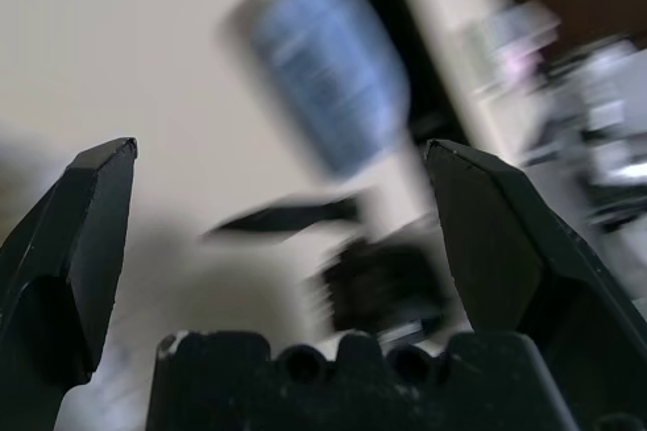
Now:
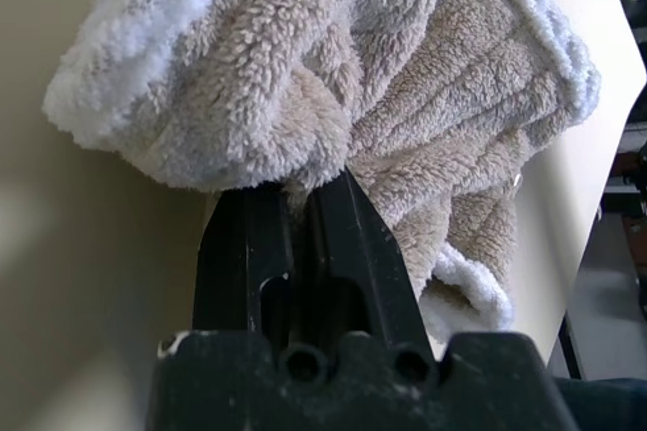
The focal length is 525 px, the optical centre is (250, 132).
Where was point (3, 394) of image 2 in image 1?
out of view
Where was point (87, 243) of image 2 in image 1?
out of view
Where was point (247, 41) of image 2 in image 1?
out of view
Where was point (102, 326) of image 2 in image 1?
out of view
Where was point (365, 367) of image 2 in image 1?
on the gripper
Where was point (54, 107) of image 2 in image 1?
out of view
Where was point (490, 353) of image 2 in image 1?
on the gripper
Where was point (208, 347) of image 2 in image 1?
on the gripper
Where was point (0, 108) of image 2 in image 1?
out of view
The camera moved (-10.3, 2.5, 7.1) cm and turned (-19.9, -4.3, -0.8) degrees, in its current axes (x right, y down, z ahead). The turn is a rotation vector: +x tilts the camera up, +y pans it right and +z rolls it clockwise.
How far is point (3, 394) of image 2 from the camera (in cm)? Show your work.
Match in image 1: out of view, so can't triangulate
Estimated depth ≈ 8.8 cm
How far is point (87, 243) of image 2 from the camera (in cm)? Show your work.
Match in image 1: out of view, so can't triangulate
Estimated depth ≈ 10.1 cm
